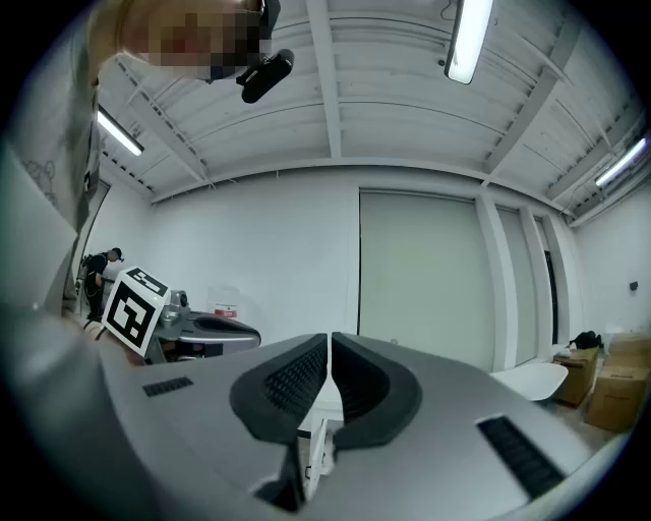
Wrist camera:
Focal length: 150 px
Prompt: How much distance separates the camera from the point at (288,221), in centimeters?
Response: 146.8 centimeters

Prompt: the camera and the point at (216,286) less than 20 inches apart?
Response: no

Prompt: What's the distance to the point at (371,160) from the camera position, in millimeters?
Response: 1387 millimeters

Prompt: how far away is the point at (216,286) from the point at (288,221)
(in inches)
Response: 34.3 inches

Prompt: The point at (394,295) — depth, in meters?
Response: 1.330 meters

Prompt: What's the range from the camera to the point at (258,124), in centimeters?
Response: 117.8 centimeters

